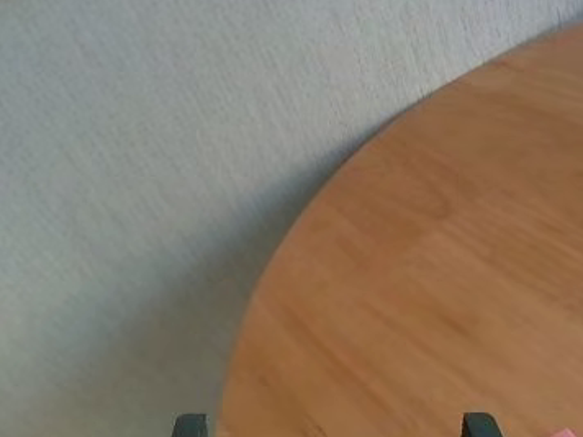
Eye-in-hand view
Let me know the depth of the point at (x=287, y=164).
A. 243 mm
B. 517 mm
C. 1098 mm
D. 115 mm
B. 517 mm
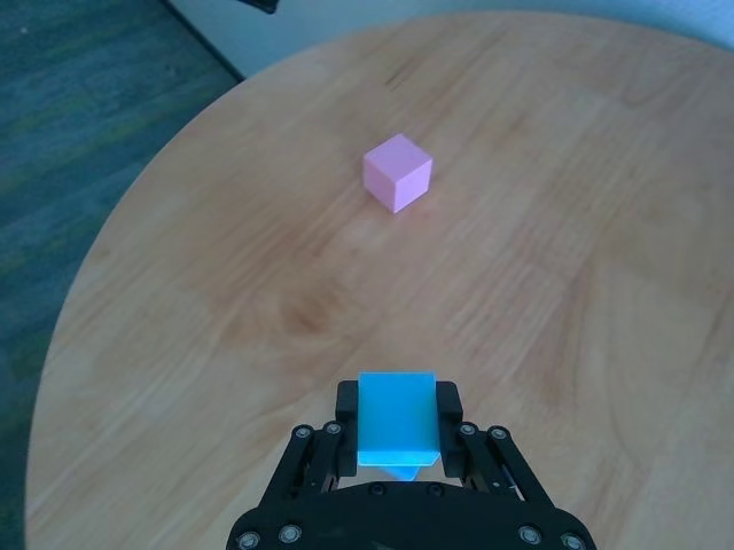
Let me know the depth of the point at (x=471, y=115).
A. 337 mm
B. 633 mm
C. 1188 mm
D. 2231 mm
A. 337 mm
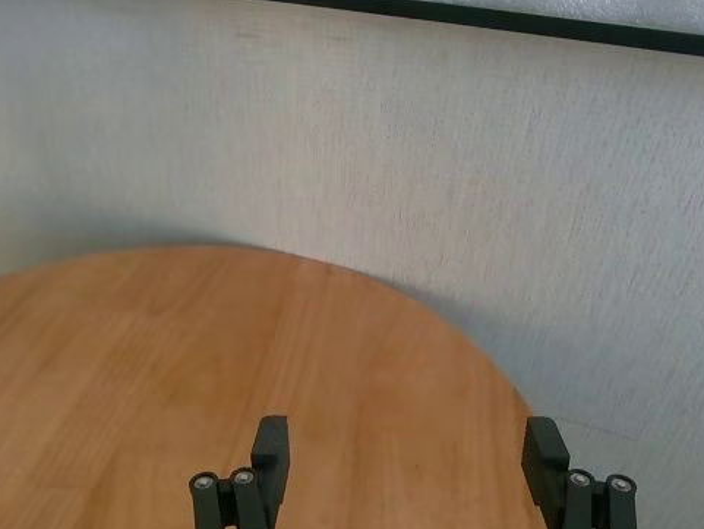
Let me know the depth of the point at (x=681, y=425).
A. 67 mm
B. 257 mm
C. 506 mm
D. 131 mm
C. 506 mm
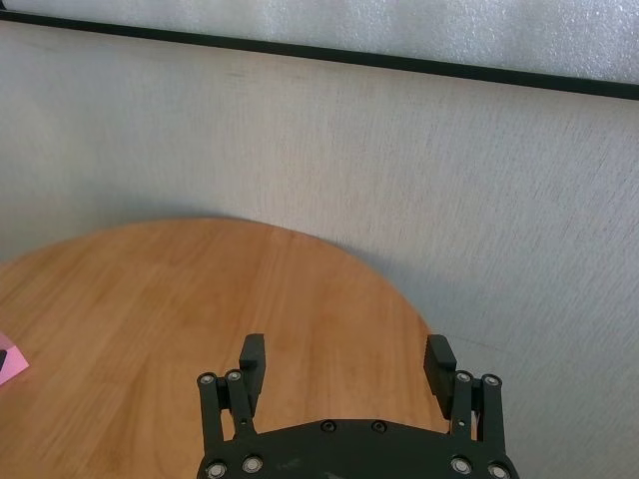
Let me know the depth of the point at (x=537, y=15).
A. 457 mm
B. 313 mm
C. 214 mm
B. 313 mm
